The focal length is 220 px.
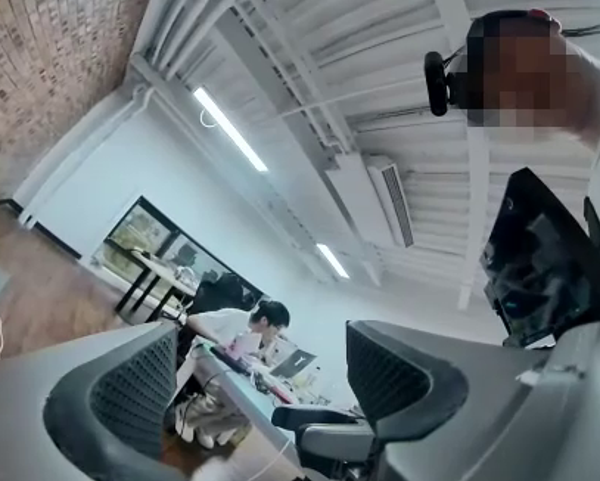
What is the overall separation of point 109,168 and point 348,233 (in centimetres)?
353.7

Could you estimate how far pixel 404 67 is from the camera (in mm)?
1385

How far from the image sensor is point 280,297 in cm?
502.5

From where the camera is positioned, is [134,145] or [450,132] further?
[134,145]

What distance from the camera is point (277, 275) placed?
4.819 metres

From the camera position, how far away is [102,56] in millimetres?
1080

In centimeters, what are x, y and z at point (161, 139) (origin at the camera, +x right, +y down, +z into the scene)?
(-197.4, -144.1, 259.3)

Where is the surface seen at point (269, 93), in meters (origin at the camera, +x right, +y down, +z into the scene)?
(-0.252, -1.393, 1.828)

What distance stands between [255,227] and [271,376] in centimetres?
329.9

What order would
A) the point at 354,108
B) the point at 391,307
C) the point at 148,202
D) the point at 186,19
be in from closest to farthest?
the point at 186,19 < the point at 354,108 < the point at 148,202 < the point at 391,307

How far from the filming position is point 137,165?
8.010 feet

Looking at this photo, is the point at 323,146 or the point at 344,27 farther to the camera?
the point at 323,146

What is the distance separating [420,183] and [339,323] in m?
3.106

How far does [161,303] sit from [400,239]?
10.355 feet

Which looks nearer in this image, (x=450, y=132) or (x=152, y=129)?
(x=450, y=132)

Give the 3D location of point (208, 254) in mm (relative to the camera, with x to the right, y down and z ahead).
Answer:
(-1610, 281, 3766)

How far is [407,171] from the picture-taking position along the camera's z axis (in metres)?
2.281

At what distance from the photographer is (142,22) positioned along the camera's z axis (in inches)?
43.77

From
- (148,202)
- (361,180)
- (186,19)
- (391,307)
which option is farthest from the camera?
(391,307)

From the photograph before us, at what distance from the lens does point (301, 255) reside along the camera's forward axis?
4.896m

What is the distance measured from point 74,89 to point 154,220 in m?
2.133

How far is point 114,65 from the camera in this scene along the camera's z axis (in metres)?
1.411

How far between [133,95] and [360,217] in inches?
134.21
